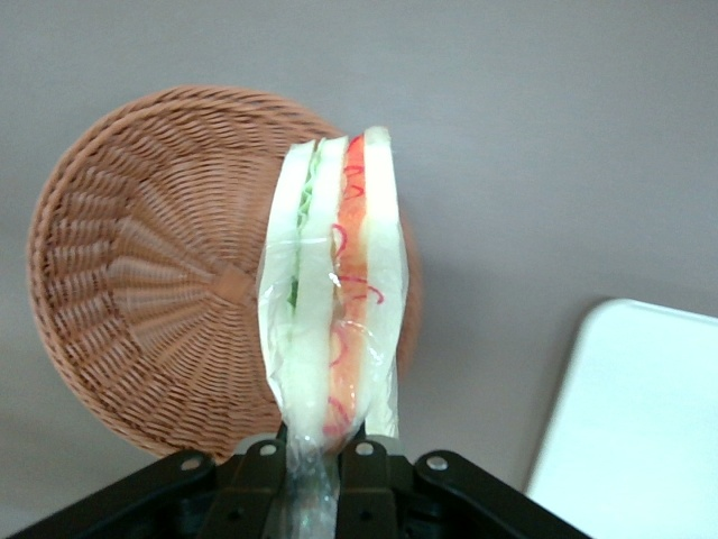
I need to know if the point at <367, 344> is closer than 13 inches to the camera.
yes
How far do you reckon the basket @ <145, 281> is from the tray @ <638, 427>? (Unit: inches)
18 inches
Find the real distance, not the image one, between the sandwich @ <333, 304> and the point at <135, 491>. (Unit: inches)
3 inches
So how far away from us is the basket @ <145, 281> in this picture? (Unit: inches)
14 inches
I want to know how far the sandwich @ <333, 304> is from the camera. (Unit: inches)
5 inches
Let me know the depth of the point at <55, 20>. (Unit: inches)
13 inches
